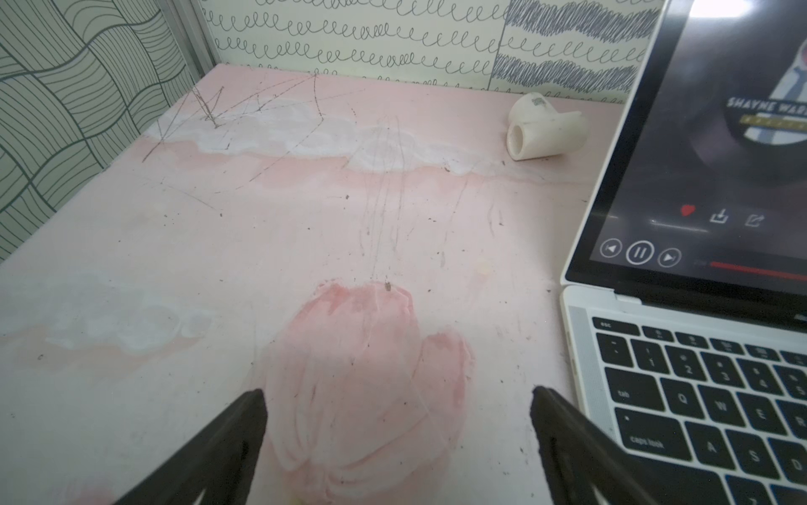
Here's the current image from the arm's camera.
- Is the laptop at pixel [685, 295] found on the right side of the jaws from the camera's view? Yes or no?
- Yes.
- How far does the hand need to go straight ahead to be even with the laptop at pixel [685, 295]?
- 3 in.
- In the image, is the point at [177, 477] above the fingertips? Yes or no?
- No.
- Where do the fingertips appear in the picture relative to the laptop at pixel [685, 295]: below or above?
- Below.
